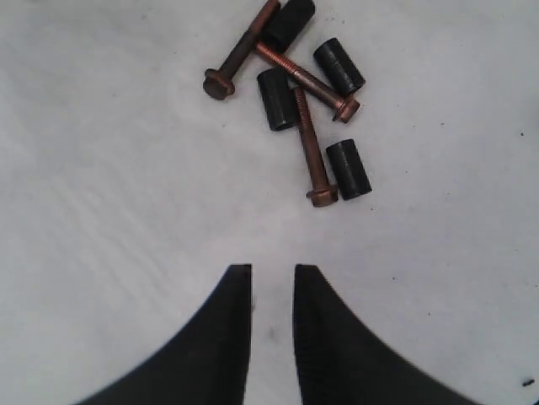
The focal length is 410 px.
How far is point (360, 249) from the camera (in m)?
0.250
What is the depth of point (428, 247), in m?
0.255
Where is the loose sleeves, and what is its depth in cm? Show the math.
Pixel: (347, 169)
Endpoints: (338, 142), (358, 195)
Span in the image = sqrt((358 - 338)^2 + (195 - 142)^2) = 57 px
Real span ≈ 3.5 cm
Distance from the camera = focal length * real span / span in the image = 410 * 3.5 / 57 = 25.2 cm
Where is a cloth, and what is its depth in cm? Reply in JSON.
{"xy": [102, 212], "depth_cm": 23.8}
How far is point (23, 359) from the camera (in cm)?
21.4
